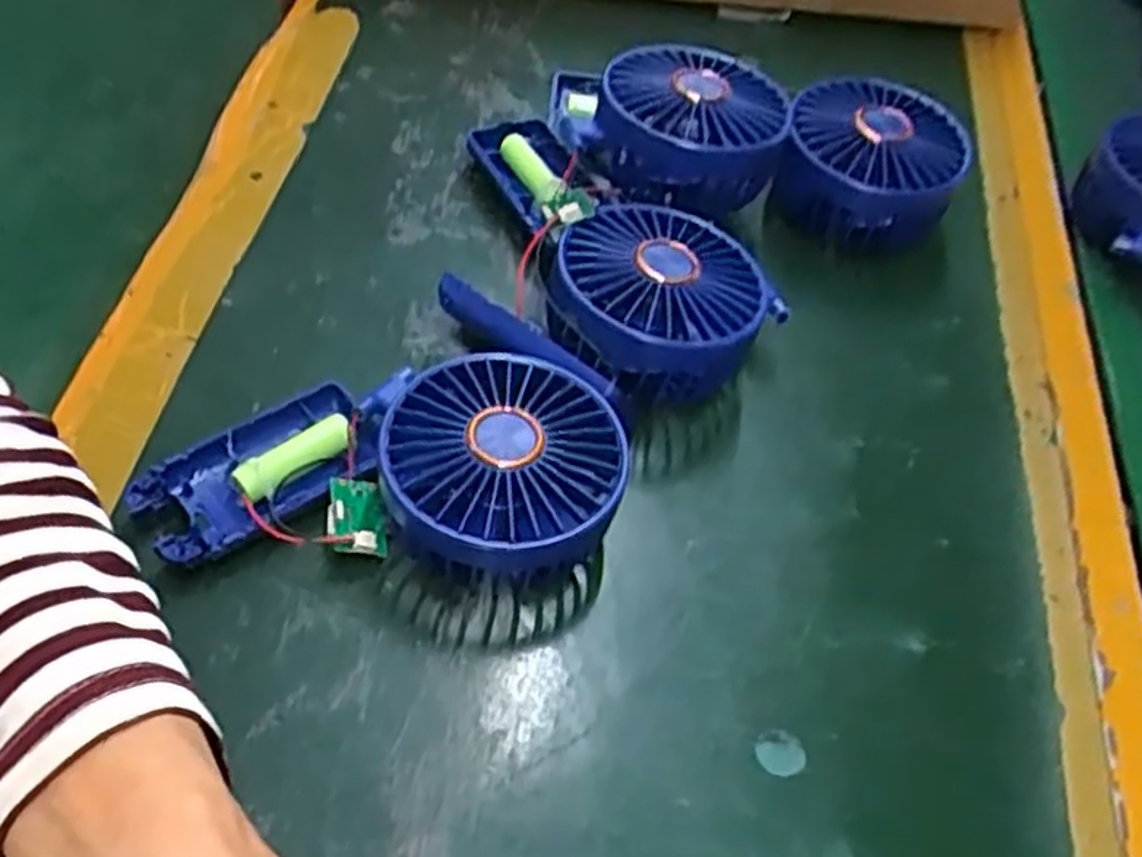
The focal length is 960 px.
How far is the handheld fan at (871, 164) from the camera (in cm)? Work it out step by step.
Edge pixels: (778, 164), (971, 164)
Physical span ≈ 9.4 cm
Span in pixels = 971 - 778 = 193 px
Distance = focal length * physical span / span in pixels = 960 * 9.4 / 193 = 46.8 cm
